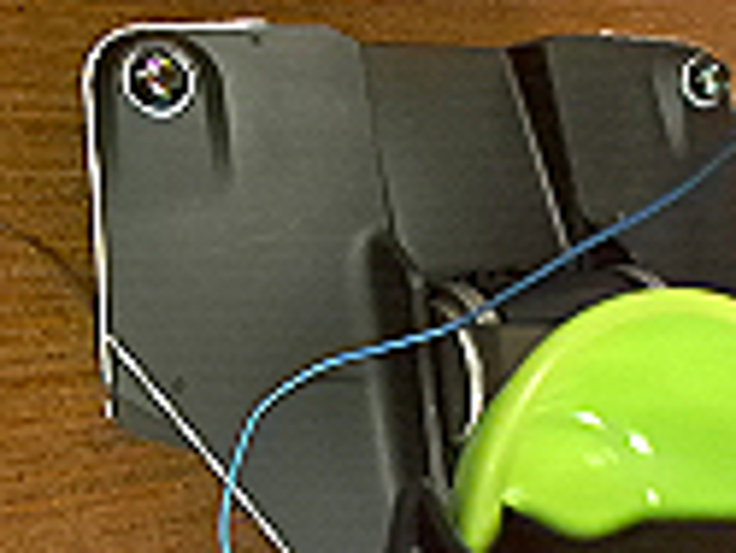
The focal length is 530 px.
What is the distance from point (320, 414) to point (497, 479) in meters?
0.290

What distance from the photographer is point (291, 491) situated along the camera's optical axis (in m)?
0.383

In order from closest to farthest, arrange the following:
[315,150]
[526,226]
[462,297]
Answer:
[462,297] < [315,150] < [526,226]

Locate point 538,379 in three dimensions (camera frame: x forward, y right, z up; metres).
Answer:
(0.116, 0.036, -0.022)

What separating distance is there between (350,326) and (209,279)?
0.374 ft

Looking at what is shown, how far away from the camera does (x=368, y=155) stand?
453 mm

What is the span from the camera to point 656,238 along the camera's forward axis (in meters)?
0.542

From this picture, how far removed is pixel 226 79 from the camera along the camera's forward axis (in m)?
0.434

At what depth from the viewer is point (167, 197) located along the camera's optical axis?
40.5 centimetres

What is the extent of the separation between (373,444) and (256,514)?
3.83 inches

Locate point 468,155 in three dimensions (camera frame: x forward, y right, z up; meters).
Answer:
(0.530, 0.098, 0.119)

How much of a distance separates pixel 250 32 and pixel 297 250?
191mm

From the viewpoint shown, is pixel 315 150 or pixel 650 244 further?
pixel 650 244

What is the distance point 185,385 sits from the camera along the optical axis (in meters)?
0.380

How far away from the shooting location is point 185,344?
386mm

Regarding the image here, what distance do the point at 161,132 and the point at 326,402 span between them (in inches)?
9.65

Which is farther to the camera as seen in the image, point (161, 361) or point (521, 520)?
point (161, 361)

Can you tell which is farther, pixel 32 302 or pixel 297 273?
pixel 32 302

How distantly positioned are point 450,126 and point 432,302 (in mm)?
224

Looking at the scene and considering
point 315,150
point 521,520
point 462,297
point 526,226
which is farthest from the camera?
point 526,226

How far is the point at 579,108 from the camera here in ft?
1.771

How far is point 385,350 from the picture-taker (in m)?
0.385

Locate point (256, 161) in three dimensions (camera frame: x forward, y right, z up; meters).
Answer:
(0.429, -0.091, 0.093)
